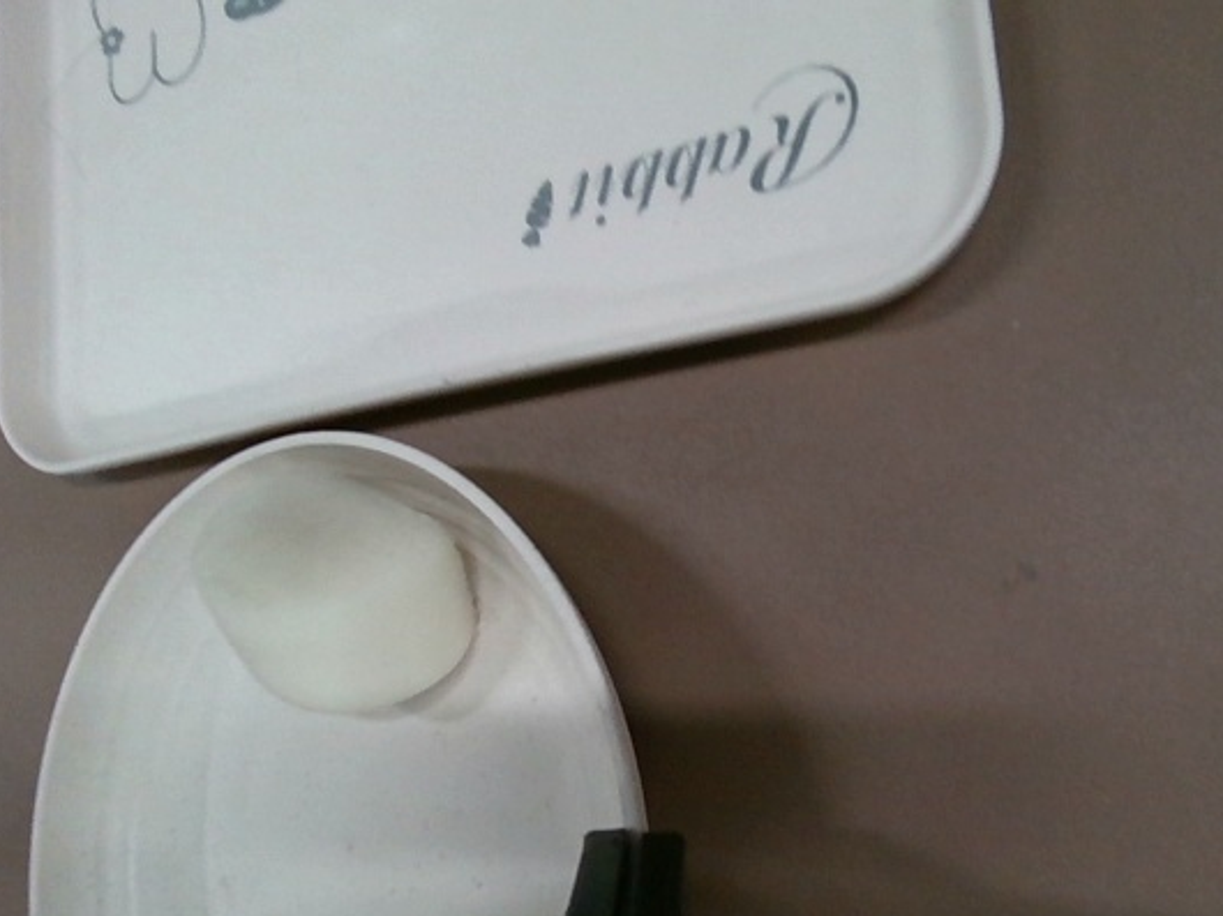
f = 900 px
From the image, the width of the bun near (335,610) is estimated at 5 cm.
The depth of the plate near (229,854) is 23 cm.
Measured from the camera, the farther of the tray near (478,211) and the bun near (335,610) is the tray.
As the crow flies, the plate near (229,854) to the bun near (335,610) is 9 cm.
